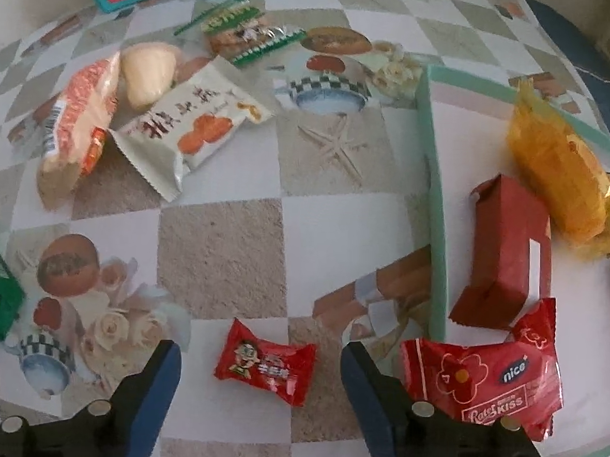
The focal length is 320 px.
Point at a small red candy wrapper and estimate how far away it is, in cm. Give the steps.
Location: (265, 366)
Opposite edges: (224, 346), (311, 378)
Apparent size = √((311 - 224)² + (378 - 346)²) = 93 px
Real size ≈ 4.1 cm
Distance = focal length × real size / apparent size = 320 × 4.1 / 93 = 14.1 cm
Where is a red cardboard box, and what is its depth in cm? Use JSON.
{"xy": [506, 254], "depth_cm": 11.3}
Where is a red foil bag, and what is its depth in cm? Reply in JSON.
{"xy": [485, 373], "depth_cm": 8.4}
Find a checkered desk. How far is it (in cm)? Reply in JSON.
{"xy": [222, 254], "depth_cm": 15.9}
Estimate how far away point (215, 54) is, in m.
0.187
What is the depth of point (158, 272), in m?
0.161
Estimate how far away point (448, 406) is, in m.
0.088
